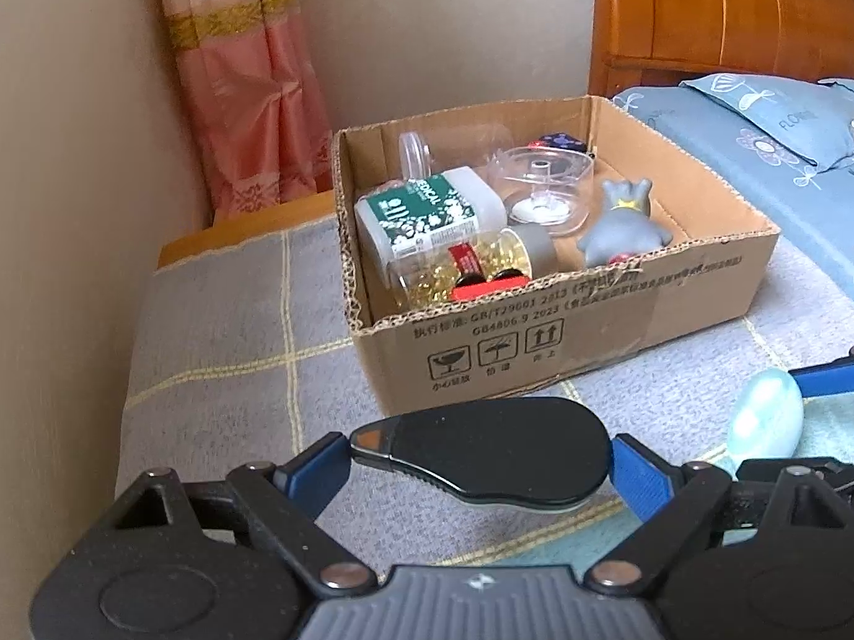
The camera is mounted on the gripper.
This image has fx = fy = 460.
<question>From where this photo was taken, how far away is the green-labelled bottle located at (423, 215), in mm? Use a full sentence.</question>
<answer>Relative to the camera, the green-labelled bottle located at (423, 215) sits at a depth of 267 mm.</answer>
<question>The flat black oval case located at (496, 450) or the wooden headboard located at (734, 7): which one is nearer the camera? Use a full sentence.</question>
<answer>Of the flat black oval case located at (496, 450) and the wooden headboard located at (734, 7), the shallower in depth is the flat black oval case.</answer>
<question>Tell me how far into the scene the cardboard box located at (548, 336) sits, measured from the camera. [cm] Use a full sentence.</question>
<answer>Looking through the camera, the cardboard box located at (548, 336) is about 22.5 cm away.</answer>
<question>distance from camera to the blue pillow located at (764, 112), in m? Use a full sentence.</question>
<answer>The estimated depth of the blue pillow located at (764, 112) from the camera is 0.792 m.</answer>
